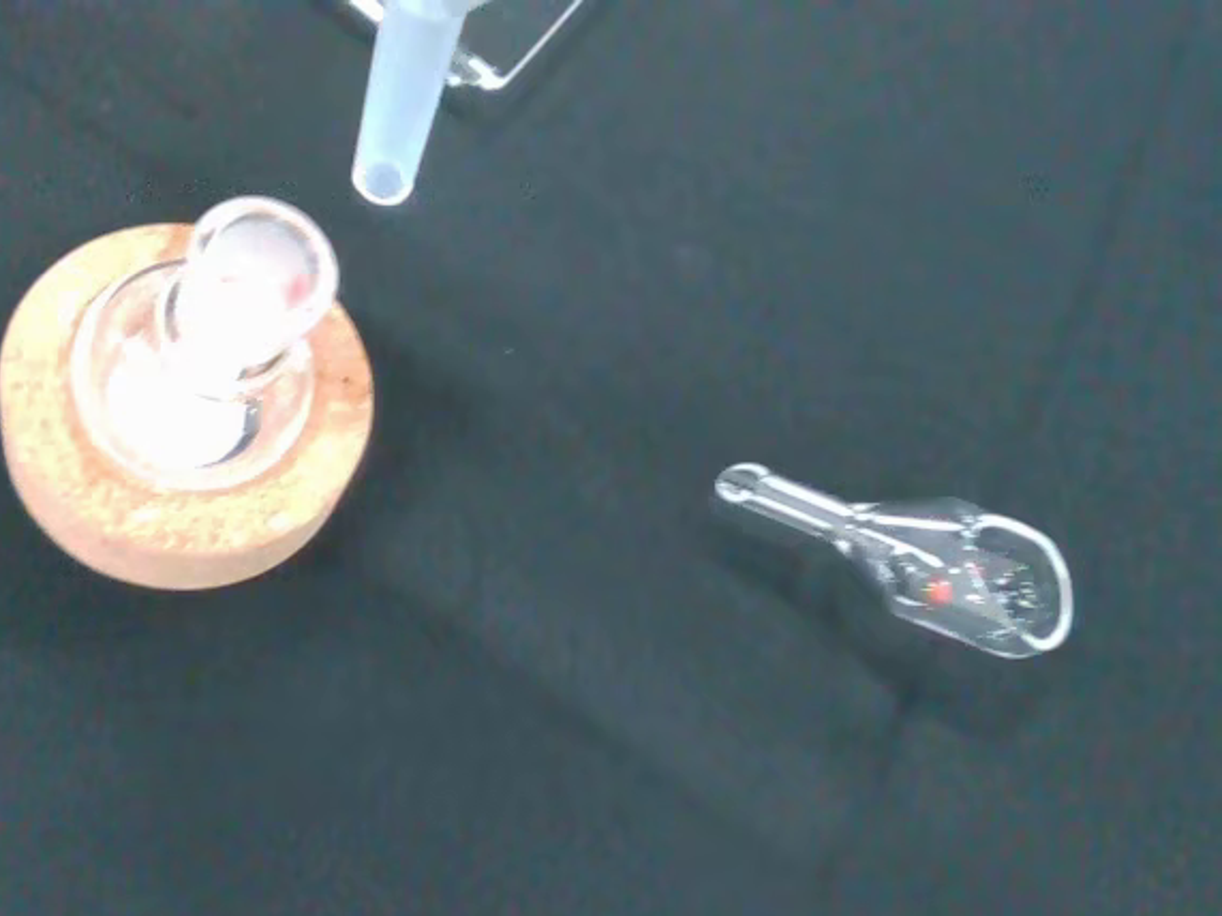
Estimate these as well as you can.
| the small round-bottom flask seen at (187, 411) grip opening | 8.0 centimetres |
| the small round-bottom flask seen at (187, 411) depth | 27.5 centimetres |
